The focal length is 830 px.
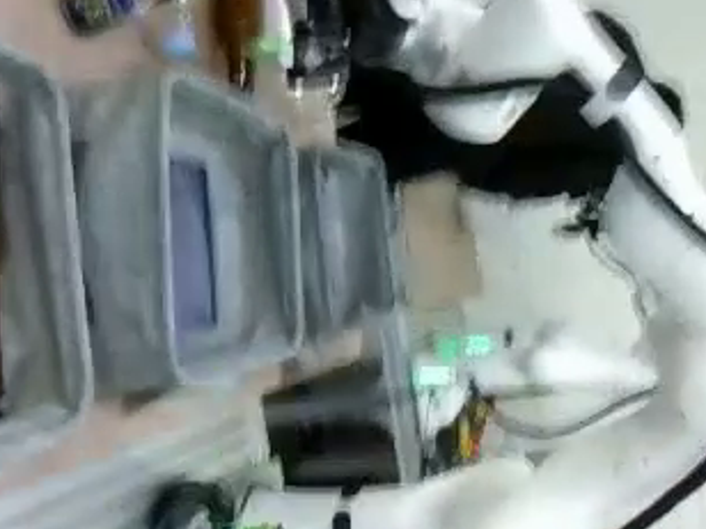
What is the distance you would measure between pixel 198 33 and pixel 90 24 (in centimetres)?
23.9

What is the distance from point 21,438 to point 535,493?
0.680 m

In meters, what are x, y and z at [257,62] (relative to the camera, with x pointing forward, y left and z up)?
(0.960, 0.113, 0.239)

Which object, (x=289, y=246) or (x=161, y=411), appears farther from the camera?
(x=289, y=246)

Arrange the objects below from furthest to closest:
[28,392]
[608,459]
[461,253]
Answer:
[461,253] → [608,459] → [28,392]

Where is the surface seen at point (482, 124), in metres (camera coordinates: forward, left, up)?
(0.804, -0.127, 0.138)

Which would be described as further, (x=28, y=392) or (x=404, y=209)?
(x=404, y=209)

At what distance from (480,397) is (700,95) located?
1.820m

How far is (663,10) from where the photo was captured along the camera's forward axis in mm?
3250

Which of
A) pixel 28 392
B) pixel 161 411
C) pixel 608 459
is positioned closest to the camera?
pixel 28 392

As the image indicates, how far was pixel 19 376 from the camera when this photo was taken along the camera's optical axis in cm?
47.5

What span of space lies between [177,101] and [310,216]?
0.863 ft

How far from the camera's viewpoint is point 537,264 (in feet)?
10.790

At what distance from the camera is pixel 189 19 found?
82.3 centimetres

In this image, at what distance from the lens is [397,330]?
1.977 m

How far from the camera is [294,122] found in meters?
1.079

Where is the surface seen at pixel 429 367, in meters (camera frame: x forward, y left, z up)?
(2.082, -0.194, -0.260)

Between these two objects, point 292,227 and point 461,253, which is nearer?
point 292,227

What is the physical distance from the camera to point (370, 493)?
103.3 centimetres

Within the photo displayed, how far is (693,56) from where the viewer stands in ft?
10.586

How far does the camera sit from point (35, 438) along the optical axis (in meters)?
0.411

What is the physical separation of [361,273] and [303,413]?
1.093 metres

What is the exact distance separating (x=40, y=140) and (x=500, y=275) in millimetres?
2967
